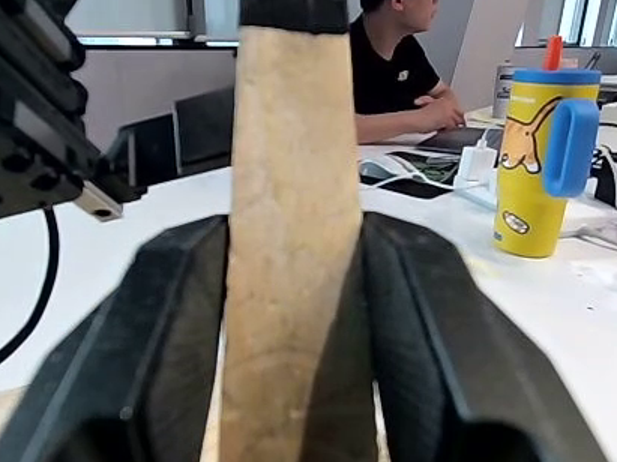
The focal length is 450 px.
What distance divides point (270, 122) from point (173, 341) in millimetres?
49

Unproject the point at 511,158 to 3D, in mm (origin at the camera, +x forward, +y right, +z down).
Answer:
(519, 224, -82)

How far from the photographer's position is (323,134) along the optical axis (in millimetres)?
92

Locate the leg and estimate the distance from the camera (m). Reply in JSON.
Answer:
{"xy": [284, 207], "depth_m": 0.088}

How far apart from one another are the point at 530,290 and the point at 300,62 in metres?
0.45

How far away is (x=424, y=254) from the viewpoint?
0.07 metres

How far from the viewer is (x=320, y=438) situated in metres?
0.08

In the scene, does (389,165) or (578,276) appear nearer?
(578,276)

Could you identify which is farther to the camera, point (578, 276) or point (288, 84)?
point (578, 276)

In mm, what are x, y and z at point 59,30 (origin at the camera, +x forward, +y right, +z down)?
(143, -82, -66)

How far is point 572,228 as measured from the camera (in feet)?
1.99

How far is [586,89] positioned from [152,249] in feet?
1.68

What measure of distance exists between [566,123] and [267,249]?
0.47 meters

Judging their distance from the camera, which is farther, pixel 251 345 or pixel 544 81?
pixel 544 81

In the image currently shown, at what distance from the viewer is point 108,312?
0.06m

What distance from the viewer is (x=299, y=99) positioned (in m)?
0.09

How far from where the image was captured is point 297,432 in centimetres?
8.0

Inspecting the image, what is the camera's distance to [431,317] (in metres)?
0.06
